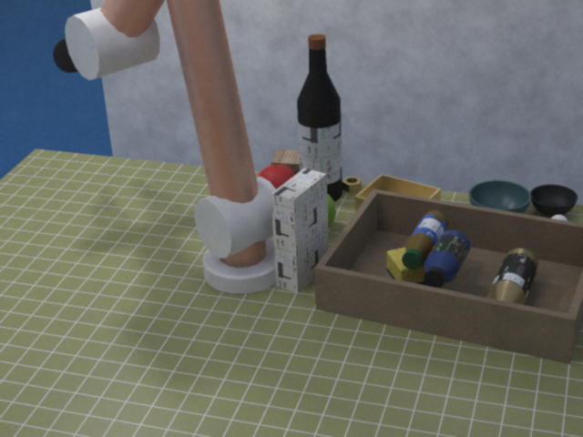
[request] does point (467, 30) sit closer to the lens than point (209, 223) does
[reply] No
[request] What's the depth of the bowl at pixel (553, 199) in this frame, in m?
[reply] 1.80 m
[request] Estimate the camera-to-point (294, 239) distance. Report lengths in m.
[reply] 1.55 m
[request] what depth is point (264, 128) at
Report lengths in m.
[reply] 2.30 m
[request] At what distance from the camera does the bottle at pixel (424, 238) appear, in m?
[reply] 1.56 m
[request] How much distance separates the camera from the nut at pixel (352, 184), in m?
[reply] 1.86 m
